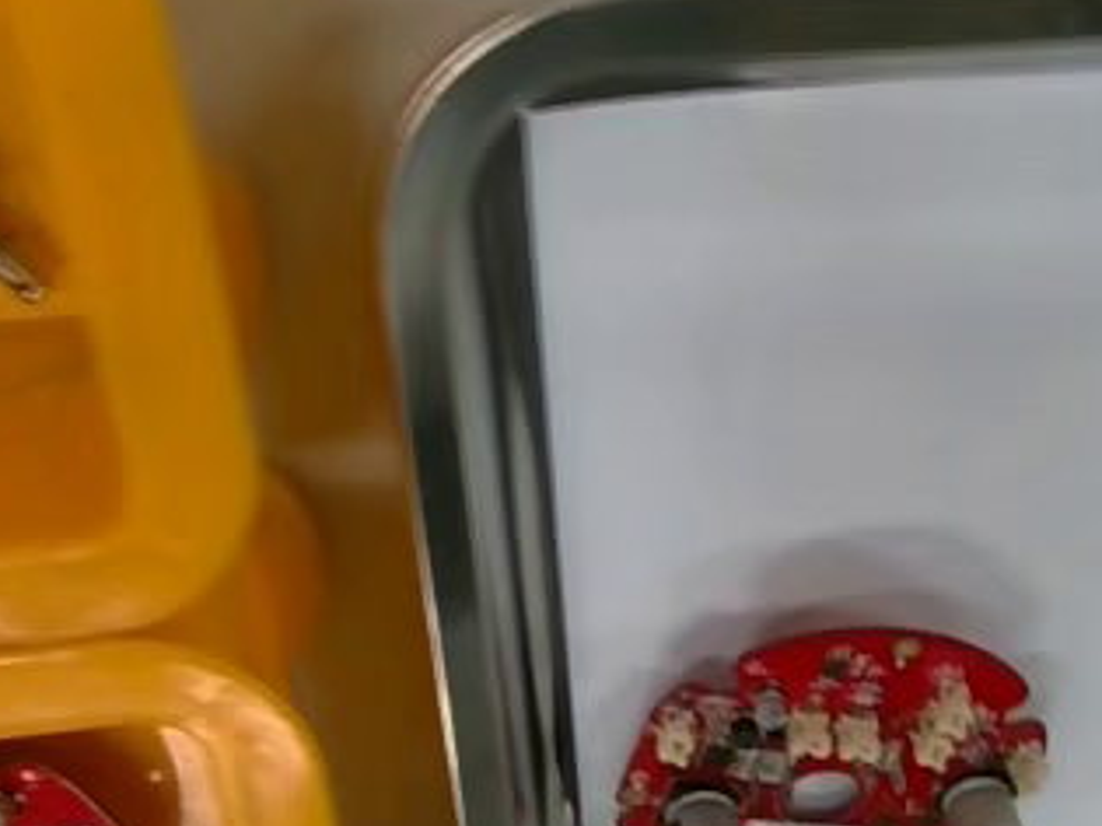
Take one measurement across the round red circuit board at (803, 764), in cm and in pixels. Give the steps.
Real span ≈ 9.2 cm
Edges: (617, 807), (1030, 712)
Span in the image = √((1030 − 617)² + (807 − 712)²) = 424 px
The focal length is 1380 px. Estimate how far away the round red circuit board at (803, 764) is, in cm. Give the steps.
Distance from the camera = focal length × real span ÷ span in the image = 1380 × 9.2 ÷ 424 = 29.9 cm
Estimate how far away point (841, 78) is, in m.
0.23
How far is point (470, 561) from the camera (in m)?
0.24
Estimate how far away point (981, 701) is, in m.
0.29
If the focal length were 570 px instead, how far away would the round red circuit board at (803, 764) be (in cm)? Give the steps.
Distance from the camera = focal length × real span ÷ span in the image = 570 × 9.2 ÷ 424 = 12.4 cm
